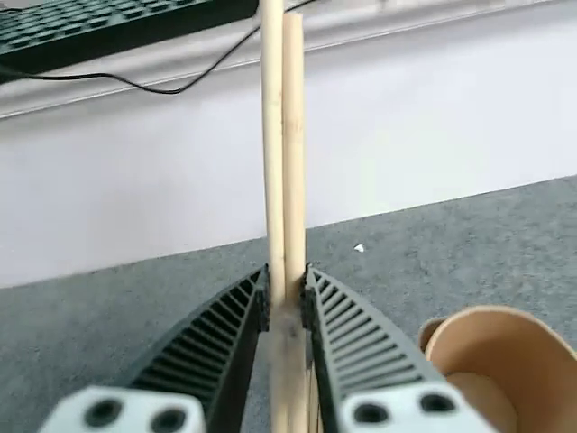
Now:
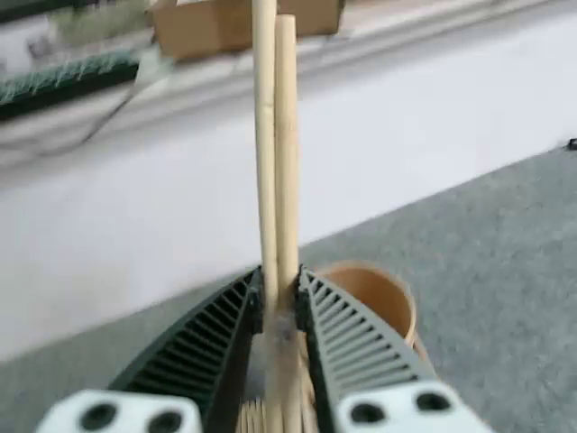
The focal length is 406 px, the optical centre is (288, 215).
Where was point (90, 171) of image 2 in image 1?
[189, 107]
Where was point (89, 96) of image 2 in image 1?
[200, 24]
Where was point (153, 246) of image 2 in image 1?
[243, 191]
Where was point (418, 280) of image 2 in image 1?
[536, 281]
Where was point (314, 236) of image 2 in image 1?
[416, 202]
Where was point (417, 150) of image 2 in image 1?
[572, 122]
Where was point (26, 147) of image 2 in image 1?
[126, 77]
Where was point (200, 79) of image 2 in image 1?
[335, 14]
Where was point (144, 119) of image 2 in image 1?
[258, 56]
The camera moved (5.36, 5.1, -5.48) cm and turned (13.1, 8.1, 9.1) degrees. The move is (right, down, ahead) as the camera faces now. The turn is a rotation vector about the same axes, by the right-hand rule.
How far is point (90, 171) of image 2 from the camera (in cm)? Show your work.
In image 1: (189, 107)
Lens distortion: small
Corrected for the turn = (189, 107) rotated by (-13.1, -8.1, -9.1) degrees = (121, 221)
Parallax in y = 221 - 171 = 50 px
Pixels from centre = 221 - 215 = 6 px
Depth = (focal length * move down - pixels from centre * move ahead) / parallax = (406 * 5.1 - 6 * (-5.48)) / 50 = (2070.6 - (-32.88)) / 50 = 2103.48 / 50 = 42.1 cm
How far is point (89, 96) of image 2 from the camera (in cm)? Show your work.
In image 1: (200, 24)
Lens distortion: small
Corrected for the turn = (200, 24) rotated by (-13.1, -8.1, -9.1) degrees = (125, 142)
Parallax in y = 142 - 96 = 46 px
Pixels from centre = 142 - 215 = -73 px
Depth = (focal length * move down - pixels from centre * move ahead) / parallax = (406 * 5.1 - (-73) * (-5.48)) / 46 = (2070.6 - 400.04) / 46 = 1670.56 / 46 = 36.3 cm
